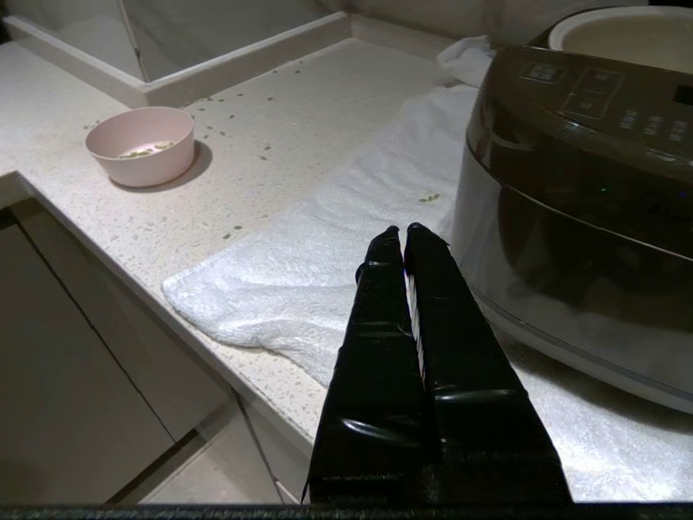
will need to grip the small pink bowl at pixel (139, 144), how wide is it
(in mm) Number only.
119
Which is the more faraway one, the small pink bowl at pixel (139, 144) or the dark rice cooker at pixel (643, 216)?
small pink bowl
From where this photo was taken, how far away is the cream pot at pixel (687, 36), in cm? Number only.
40.9
